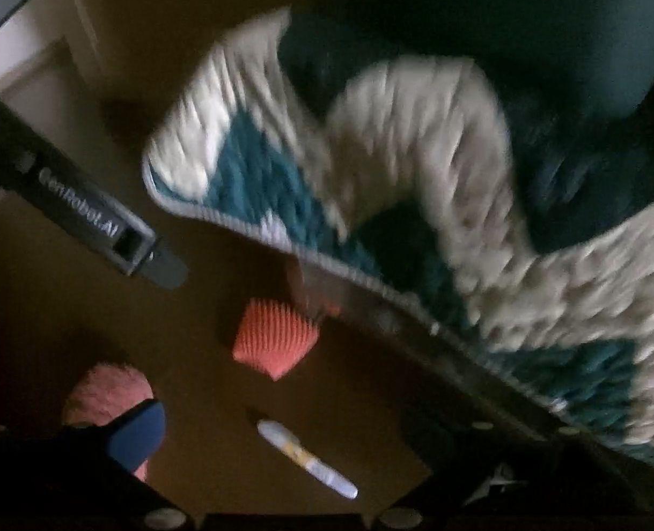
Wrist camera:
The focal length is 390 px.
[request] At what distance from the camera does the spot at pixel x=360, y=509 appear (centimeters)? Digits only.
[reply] 37.6
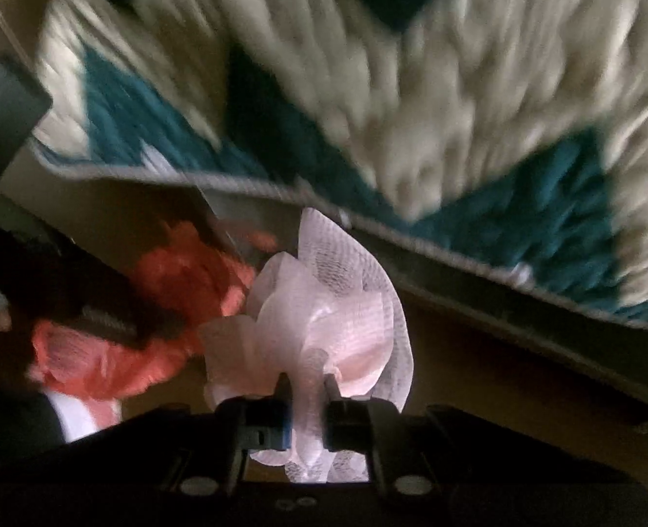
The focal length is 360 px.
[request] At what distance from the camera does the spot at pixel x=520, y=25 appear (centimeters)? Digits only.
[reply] 7.7
